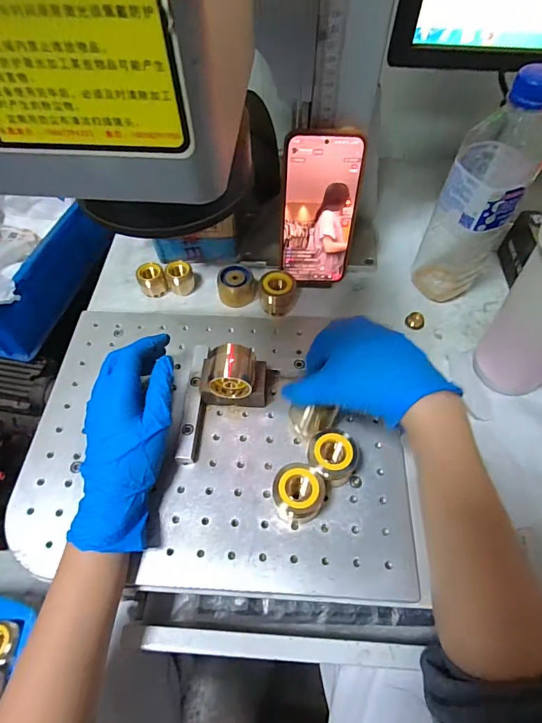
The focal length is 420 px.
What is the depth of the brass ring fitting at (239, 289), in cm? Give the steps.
Edge pixels: (236, 264), (236, 308)
Actual size parallel to the image plane: about 4.9 cm
Size in pixels = 308 - 264 = 44 px
Distance from the camera = focal length * actual size / size in pixels = 420 * 4.9 / 44 = 46.8 cm
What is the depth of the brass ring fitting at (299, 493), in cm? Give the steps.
Edge pixels: (298, 463), (298, 523)
Actual size parallel to the image plane: about 4.9 cm
Size in pixels = 523 - 463 = 60 px
Distance from the camera = focal length * actual size / size in pixels = 420 * 4.9 / 60 = 34.3 cm
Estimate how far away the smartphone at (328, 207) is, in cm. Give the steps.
Edge pixels: (325, 130), (316, 285)
Actual size parallel to the image plane: about 16.3 cm
Size in pixels = sqrt((325 - 316)^2 + (285 - 130)^2) = 155 px
Distance from the camera = focal length * actual size / size in pixels = 420 * 16.3 / 155 = 44.2 cm
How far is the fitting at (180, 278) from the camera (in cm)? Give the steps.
Edge pixels: (180, 260), (180, 296)
Actual size parallel to the image plane: about 4.1 cm
Size in pixels = 296 - 260 = 36 px
Distance from the camera = focal length * actual size / size in pixels = 420 * 4.1 / 36 = 47.8 cm
